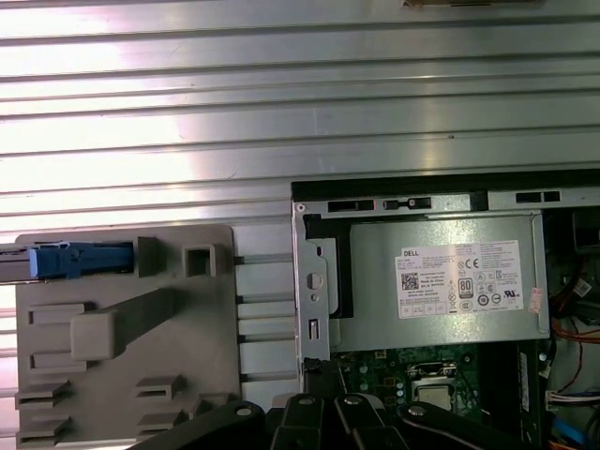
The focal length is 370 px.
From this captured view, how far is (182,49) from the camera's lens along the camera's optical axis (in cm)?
38.5

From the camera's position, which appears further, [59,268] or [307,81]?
[307,81]

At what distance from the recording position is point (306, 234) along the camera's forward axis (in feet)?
0.689

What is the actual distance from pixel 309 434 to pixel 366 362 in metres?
0.287

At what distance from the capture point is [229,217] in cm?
38.0

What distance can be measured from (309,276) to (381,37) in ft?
0.997

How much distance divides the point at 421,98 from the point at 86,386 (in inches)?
17.73

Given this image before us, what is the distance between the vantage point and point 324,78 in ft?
1.271

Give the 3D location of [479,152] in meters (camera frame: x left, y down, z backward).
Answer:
(-0.189, -0.081, -0.388)

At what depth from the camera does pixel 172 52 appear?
38.5 centimetres

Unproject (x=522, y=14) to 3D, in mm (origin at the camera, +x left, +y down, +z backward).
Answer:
(-239, -231, -394)

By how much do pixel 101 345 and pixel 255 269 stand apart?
6.73 inches

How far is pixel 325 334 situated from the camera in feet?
0.679

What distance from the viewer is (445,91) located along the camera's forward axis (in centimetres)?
39.0

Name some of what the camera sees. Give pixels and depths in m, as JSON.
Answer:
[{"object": "disk", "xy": [81, 261], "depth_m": 0.257}]

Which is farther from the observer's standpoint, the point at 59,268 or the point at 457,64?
the point at 457,64

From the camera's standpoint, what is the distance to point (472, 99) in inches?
15.37

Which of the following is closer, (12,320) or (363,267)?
(363,267)
